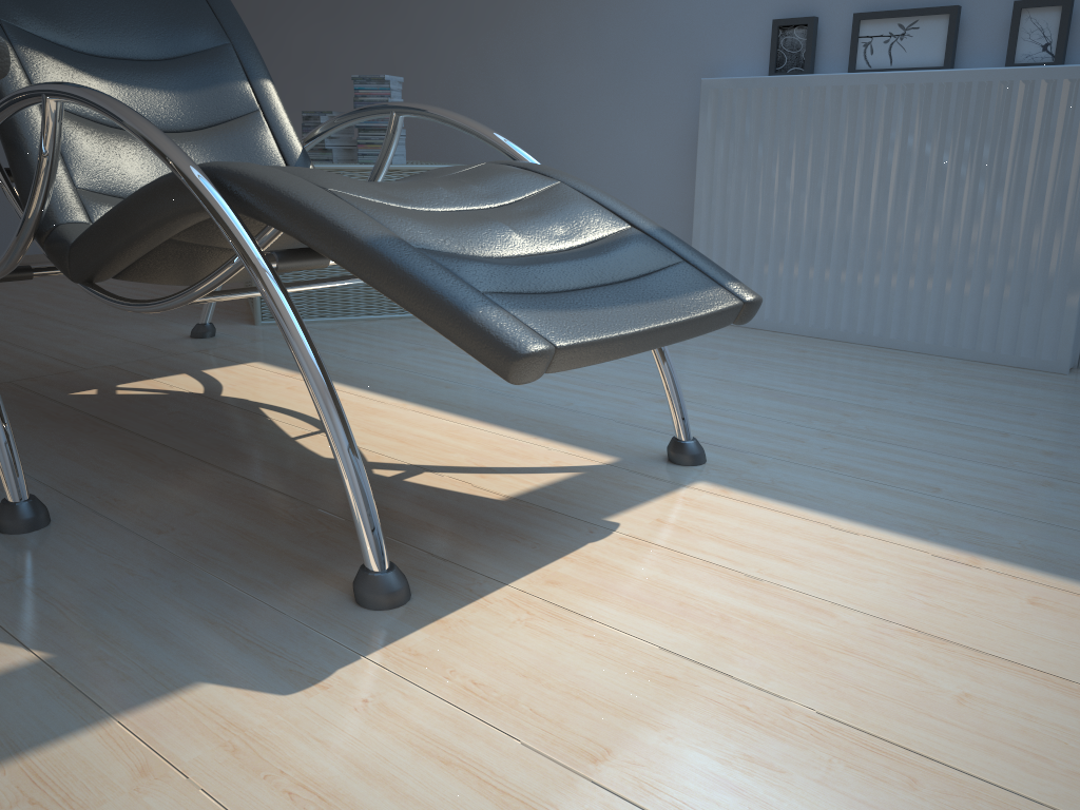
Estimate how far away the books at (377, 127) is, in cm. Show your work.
Endpoints: (370, 75), (373, 164)
True size ≈ 30.9 cm
Size in the image = √((373 - 370)² + (164 - 75)²) = 89 px
Focal length ≈ 940 px
Depth = focal length × true size / size in the image = 940 × 30.9 / 89 = 326.4 cm
